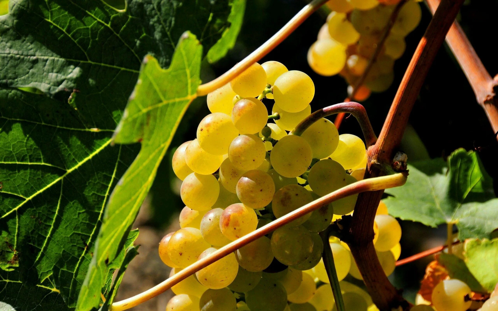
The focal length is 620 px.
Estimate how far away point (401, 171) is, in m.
0.22
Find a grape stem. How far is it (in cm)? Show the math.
Pixel: (338, 109)
Endpoints: (301, 121), (369, 120)
Apparent span = sqrt((369 - 301)**2 + (121 - 120)**2) = 68 px
Real span ~ 2.6 cm
Distance = focal length * real span / apparent span = 620 * 2.6 / 68 = 23.7 cm
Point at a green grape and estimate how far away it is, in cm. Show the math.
Pixel: (293, 91)
Endpoints: (280, 107), (307, 74)
Apparent span = sqrt((307 - 280)**2 + (107 - 74)**2) = 43 px
Real span ~ 1.6 cm
Distance = focal length * real span / apparent span = 620 * 1.6 / 43 = 23.1 cm
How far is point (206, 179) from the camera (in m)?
0.24
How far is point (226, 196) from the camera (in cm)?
25.2
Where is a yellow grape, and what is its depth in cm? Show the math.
Pixel: (217, 270)
Endpoints: (198, 280), (236, 261)
Apparent span = sqrt((236 - 198)**2 + (280 - 261)**2) = 42 px
Real span ~ 1.6 cm
Distance = focal length * real span / apparent span = 620 * 1.6 / 42 = 23.6 cm
